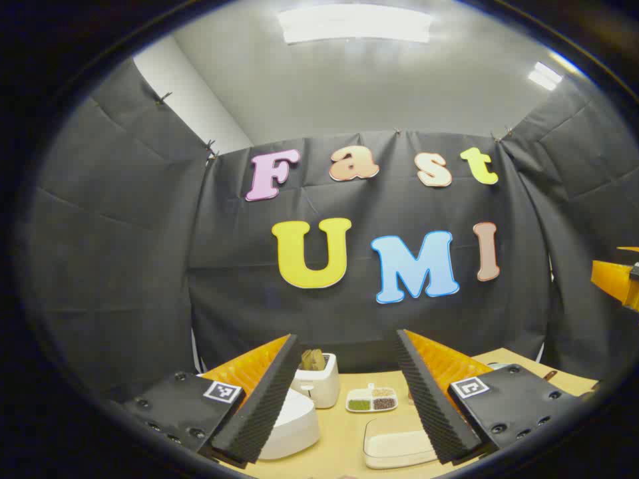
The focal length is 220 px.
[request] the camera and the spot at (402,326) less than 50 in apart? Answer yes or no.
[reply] yes
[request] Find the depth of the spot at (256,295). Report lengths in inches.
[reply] 36.2
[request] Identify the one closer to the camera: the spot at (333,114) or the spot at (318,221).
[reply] spot at (318,221)
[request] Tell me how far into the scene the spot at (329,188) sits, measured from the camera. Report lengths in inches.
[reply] 40.1
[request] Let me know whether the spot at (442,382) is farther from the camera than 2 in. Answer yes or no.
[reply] yes
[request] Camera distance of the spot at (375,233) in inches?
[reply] 35.2
